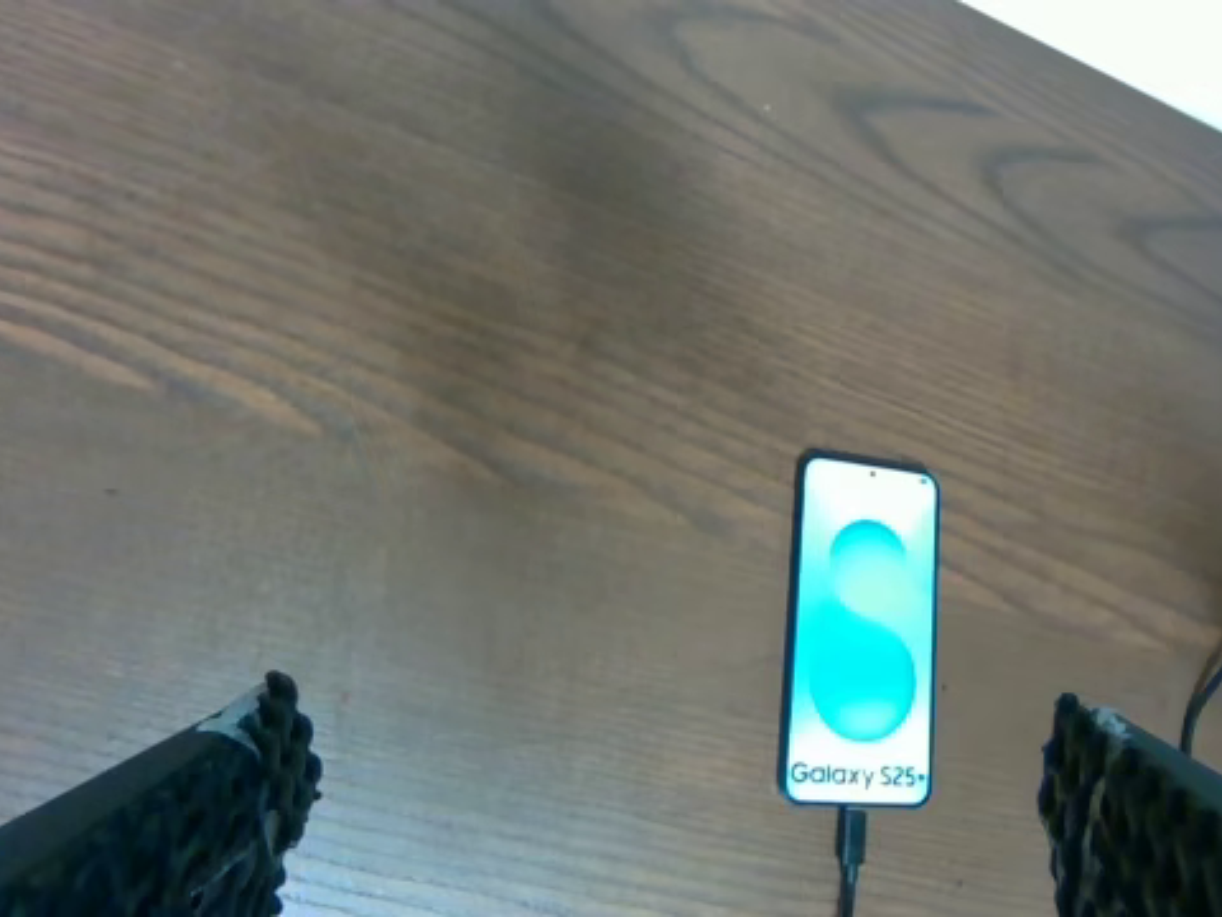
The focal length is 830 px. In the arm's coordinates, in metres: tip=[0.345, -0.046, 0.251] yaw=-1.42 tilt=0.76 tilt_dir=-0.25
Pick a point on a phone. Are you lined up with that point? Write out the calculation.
Phone: at (861, 627)
Going straight down, the gripper lands at: (462, 679)
Offset right in the image: about 0.178 m
Offset up in the image: about 0.022 m
Image right, in the arm's axes = (cos(yaw), sin(yaw)) = (cos(-1.42), sin(-1.42)) = (0.150, -0.989)
Image up, in the arm's axes = (-sin(yaw), cos(yaw)) = (0.989, 0.150)
Move = offset right * image right + offset up * image up = 0.178 * (0.150, -0.989) + 0.022 * (0.989, 0.150) = (0.048, -0.173) m
Target = tip + move = (0.345, -0.046) + (0.048, -0.173) = (0.393, -0.219) m
Length of the move = sqrt(0.048^2 + (-0.173)^2) = 0.180 m
Lined up (within 0.02 m)? 0.180 >= 0.02, so no
